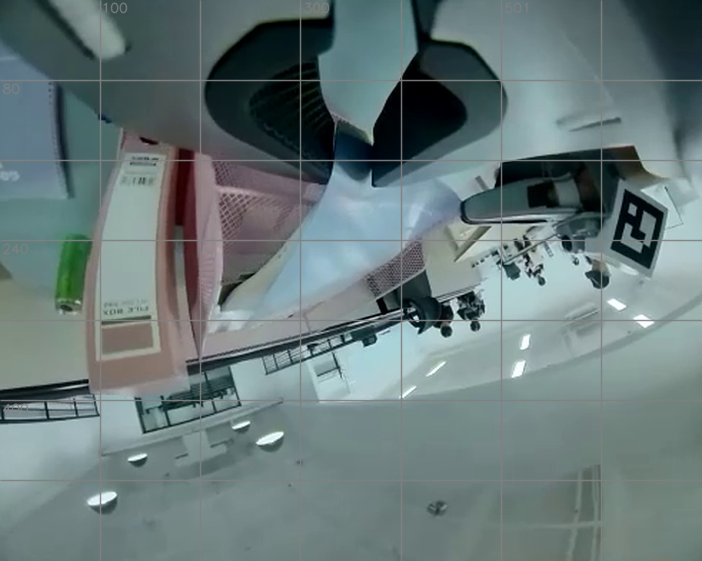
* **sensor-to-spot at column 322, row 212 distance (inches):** 4.4
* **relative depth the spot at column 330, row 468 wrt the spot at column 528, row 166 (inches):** 123.0
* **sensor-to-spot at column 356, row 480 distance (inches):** 112.6
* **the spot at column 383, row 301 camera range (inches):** 41.6
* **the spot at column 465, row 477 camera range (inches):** 78.1
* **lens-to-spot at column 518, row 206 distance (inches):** 5.9
